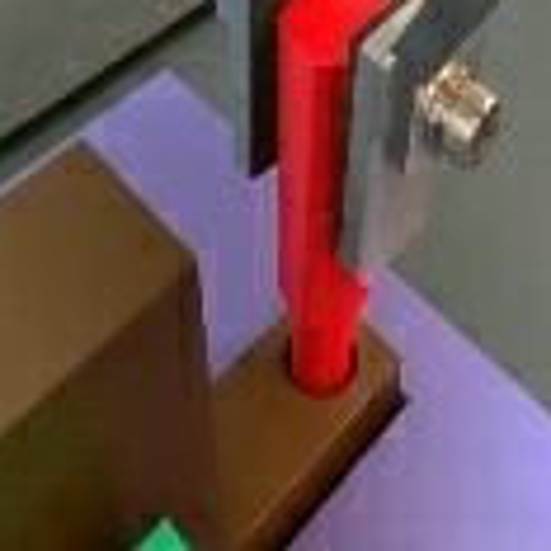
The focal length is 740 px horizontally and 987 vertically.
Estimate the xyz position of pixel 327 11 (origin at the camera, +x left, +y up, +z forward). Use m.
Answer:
(-0.010, 0.036, 0.138)

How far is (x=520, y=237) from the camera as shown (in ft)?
0.984

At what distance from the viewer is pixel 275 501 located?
16.5cm

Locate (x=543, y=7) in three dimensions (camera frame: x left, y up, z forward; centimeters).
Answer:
(-14.0, 10.5, 38.8)

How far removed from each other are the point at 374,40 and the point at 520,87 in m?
0.257

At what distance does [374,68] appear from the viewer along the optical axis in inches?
4.63

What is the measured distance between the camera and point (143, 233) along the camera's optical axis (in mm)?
108

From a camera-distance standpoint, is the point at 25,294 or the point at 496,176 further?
the point at 496,176

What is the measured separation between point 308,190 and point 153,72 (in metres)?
0.234

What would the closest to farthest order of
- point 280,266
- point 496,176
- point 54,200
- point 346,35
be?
point 54,200
point 346,35
point 280,266
point 496,176

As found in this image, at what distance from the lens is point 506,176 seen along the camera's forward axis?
0.320m

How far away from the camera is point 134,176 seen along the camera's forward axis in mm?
238

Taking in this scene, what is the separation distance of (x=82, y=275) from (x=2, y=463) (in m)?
0.023

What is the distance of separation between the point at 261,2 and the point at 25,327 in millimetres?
65

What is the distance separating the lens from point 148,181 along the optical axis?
9.35 inches

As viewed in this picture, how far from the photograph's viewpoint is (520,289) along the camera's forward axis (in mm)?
285

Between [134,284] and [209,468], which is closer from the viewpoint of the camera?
[134,284]

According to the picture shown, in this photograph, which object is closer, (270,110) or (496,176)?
(270,110)

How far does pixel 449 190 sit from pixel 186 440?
21.7cm

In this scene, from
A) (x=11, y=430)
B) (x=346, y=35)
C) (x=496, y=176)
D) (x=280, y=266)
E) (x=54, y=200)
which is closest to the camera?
(x=11, y=430)

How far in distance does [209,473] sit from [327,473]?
2.09 inches

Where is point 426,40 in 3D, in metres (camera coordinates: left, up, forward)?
(-0.023, 0.027, 0.116)

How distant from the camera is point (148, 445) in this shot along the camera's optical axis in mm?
115
